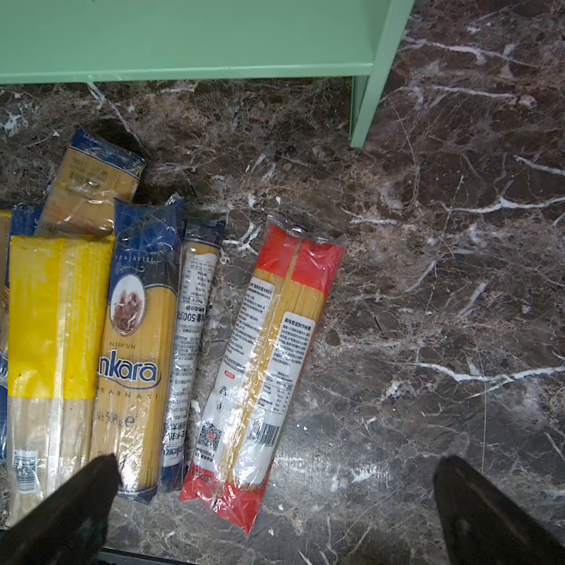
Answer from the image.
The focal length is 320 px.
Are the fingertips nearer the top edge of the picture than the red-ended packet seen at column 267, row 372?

No.

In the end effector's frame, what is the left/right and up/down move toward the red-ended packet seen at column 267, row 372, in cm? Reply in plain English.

Move the gripper 0.4 cm left and 11.9 cm down.

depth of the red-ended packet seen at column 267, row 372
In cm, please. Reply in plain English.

Close to 31.2 cm.

